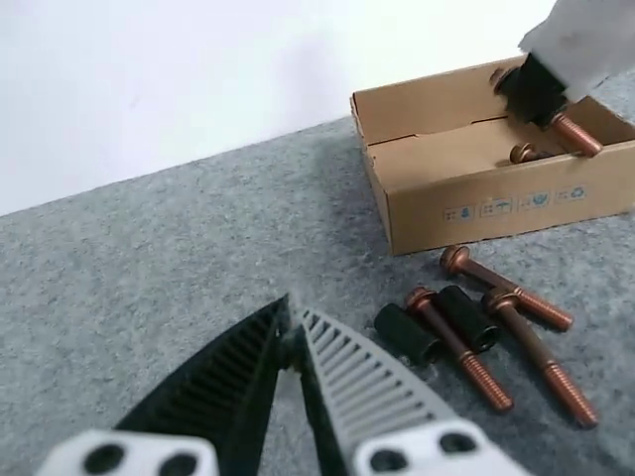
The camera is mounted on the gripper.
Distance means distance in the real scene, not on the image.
The straight-line distance between pixel (414,199) and pixel (206,174) is 226 mm.
Between pixel (516,198) and pixel (414,453), the one closer to the camera is pixel (414,453).
Seen from the camera, pixel (307,43) lies at a depth of 411 mm.
From the lens, pixel (333,230) is about 313 mm away.
A straight line from pixel (333,230) to pixel (414,453) would be 242 mm long.
Pixel (414,199) has a depth from the camera of 254 mm.
